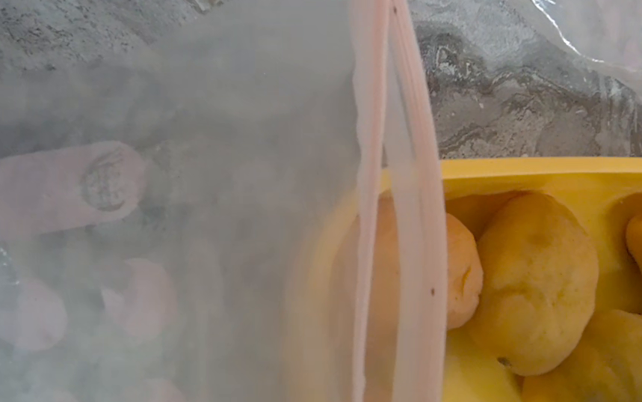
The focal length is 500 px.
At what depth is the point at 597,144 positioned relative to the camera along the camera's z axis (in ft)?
1.13

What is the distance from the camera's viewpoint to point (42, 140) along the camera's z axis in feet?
0.69

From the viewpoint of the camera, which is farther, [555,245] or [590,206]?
[590,206]

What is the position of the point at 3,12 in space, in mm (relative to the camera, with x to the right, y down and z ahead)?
(-126, -71, 209)

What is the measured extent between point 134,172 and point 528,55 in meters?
0.25

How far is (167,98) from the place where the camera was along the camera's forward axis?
0.758 feet

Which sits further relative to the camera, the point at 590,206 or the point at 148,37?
the point at 590,206

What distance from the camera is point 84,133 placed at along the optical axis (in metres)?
0.22

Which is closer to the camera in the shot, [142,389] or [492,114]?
[142,389]

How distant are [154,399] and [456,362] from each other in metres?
0.16

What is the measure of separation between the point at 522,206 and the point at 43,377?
22.7 cm

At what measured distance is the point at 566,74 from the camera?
13.24 inches

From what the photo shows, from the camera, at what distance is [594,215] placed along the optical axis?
0.33m

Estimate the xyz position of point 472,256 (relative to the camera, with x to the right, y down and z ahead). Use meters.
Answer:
(0.071, 0.024, 0.229)

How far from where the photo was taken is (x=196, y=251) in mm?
232

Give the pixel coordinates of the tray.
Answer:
(587, 168)

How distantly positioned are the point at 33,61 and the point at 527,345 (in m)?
0.24

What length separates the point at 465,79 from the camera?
0.983 ft
